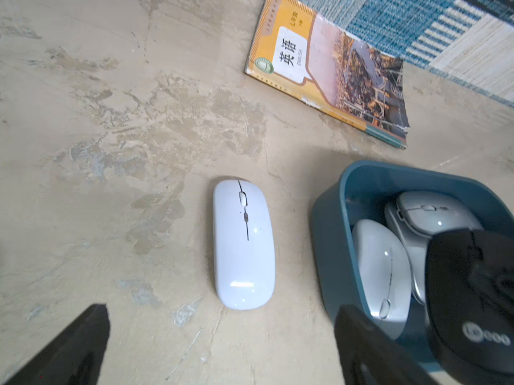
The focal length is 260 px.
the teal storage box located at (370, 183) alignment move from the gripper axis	right: 161 mm; down: 55 mm
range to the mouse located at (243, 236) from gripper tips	131 mm
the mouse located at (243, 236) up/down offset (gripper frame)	down: 62 mm
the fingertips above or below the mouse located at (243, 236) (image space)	below
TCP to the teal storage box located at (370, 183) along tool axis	188 mm
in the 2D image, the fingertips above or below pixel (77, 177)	below
